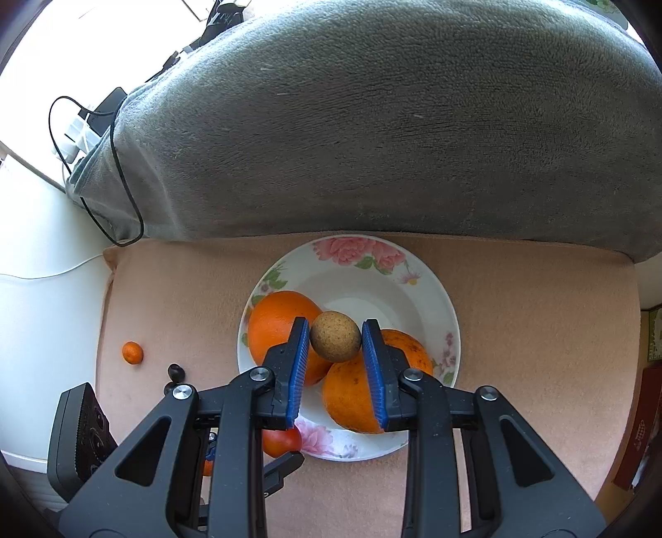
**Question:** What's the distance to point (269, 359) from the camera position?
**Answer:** 9.0 centimetres.

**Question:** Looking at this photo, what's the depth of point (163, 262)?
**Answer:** 33.7 centimetres.

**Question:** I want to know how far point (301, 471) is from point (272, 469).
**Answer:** 8.6 centimetres.

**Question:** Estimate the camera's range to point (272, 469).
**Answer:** 11.6 centimetres.

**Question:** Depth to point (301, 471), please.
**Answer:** 17.3 centimetres.

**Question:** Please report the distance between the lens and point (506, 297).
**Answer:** 16.5 centimetres.

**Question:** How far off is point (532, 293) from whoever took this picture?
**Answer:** 15.6 centimetres.

